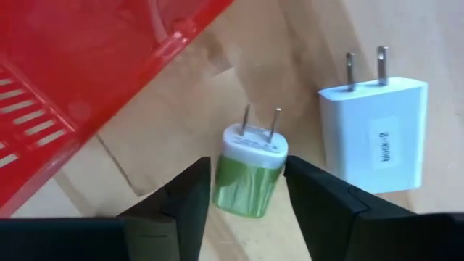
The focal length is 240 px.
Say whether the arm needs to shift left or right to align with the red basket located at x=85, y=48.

left

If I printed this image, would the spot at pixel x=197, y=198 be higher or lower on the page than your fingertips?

lower

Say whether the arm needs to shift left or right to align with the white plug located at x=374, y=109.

right

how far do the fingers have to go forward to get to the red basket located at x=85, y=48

1.3 in

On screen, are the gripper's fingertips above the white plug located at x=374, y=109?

no

